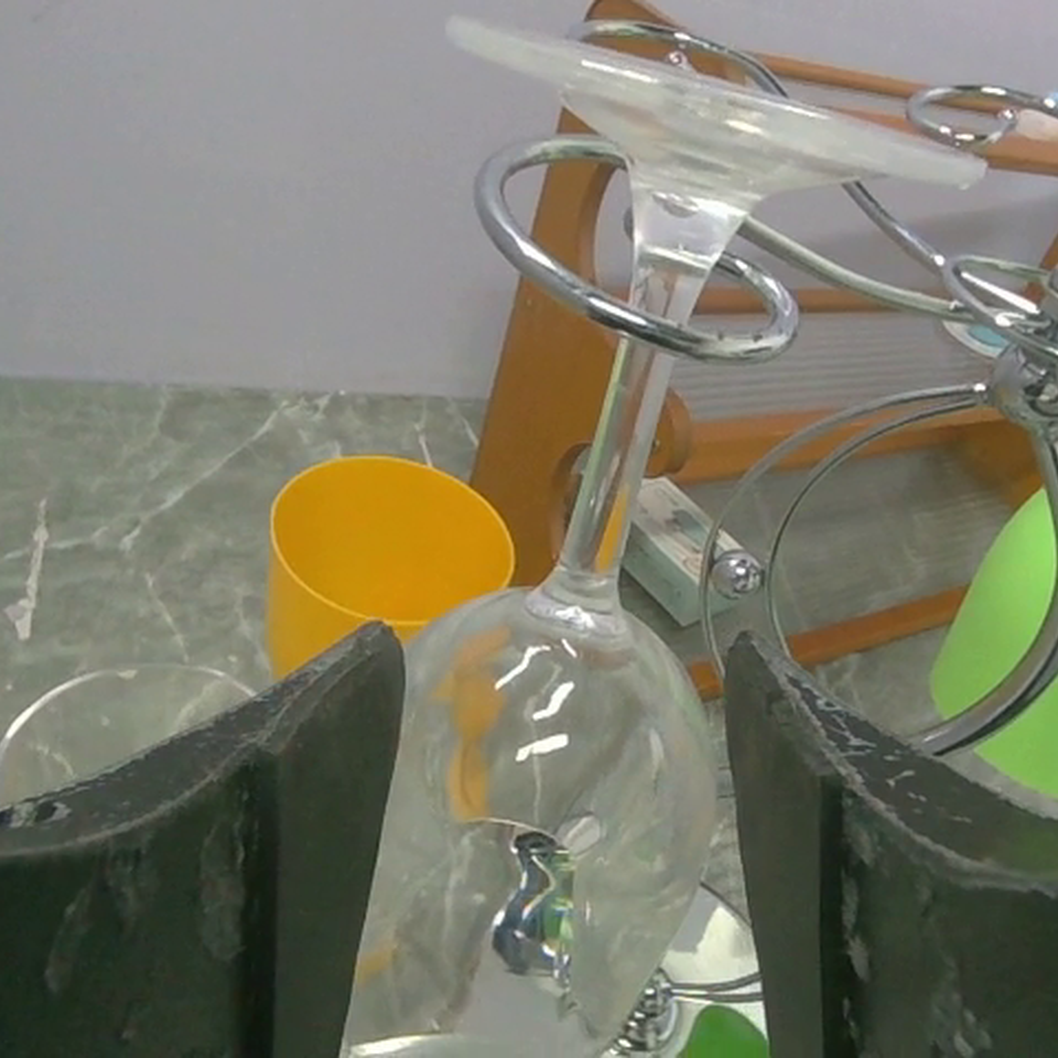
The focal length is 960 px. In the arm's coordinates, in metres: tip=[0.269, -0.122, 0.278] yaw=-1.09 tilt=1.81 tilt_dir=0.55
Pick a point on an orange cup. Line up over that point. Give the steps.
Orange cup: pixel (393, 545)
Where the gripper would land: (561, 649)
Gap right in the image ≈ -0.041 m
Gap up in the image ≈ 0.181 m
Image right, in the arm's axes = (cos(yaw), sin(yaw)) = (cos(-1.09), sin(-1.09)) = (0.462, -0.887)
Image up, in the arm's axes = (-sin(yaw), cos(yaw)) = (0.887, 0.462)
Move = gap right * image right + gap up * image up = -0.041 * (0.462, -0.887) + 0.181 * (0.887, 0.462) = (0.142, 0.120) m
Target = tip + move = (0.269, -0.122) + (0.142, 0.120) = (0.411, -0.002) m
Length of the move = sqrt(0.142^2 + 0.120^2) = 0.186 m
Lined up before the move (within 0.02 m)? 0.186 >= 0.02, so no
